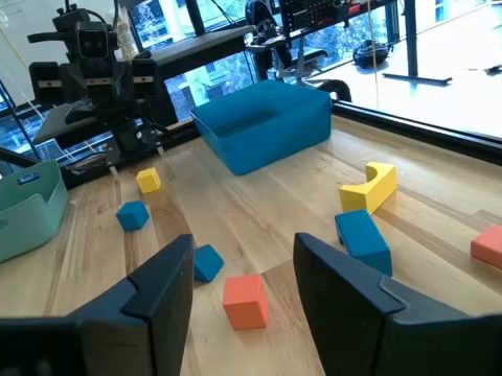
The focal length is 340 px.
Query: Is the orange cube at x=245, y=297 over 0.6 inches wide? True or false?
Result: true
Query: With respect to the small blue cube at x=133, y=214, what is the relative position of the blue block at x=207, y=259 along the camera's left/right, up/down and forward/back axes? Use inches. A rough figure will do. Positive means right and up and forward.
Result: [4, -1, -5]
Query: Given that the small blue cube at x=133, y=214 won't move, must the orange cube at x=245, y=297 go left or right to reach it?
Result: left
Query: Does the small blue cube at x=133, y=214 come in wider than 0.7 inches? True or false?
Result: true
